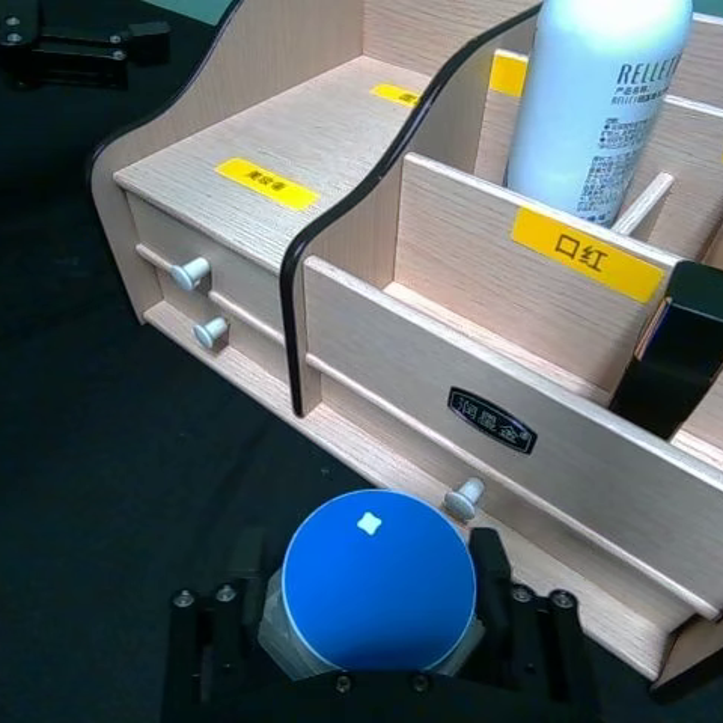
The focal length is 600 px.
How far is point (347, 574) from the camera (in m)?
0.163
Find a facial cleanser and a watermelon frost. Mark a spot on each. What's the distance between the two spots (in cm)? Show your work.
Facial cleanser: pixel (601, 98), depth ≈ 17.6 cm
Watermelon frost: pixel (378, 589), depth ≈ 16.0 cm
Difference across the image ≈ 15.6 cm
Depth difference = 17.6 - 16.0 = 1.6 cm
Total distance = √(difference across the image² + depth difference²) = √(15.6² + 1.6²) = 15.7 cm
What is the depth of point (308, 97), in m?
0.303
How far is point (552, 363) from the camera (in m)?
0.227
